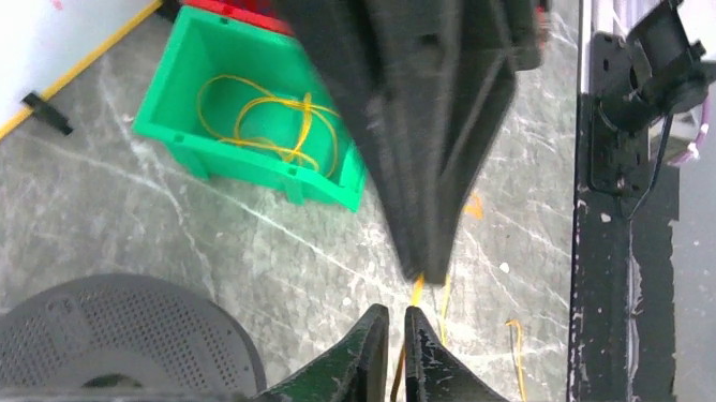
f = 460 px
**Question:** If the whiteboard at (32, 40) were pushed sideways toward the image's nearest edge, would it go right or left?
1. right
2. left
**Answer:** 2

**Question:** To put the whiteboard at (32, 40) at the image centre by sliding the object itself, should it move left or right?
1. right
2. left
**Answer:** 1

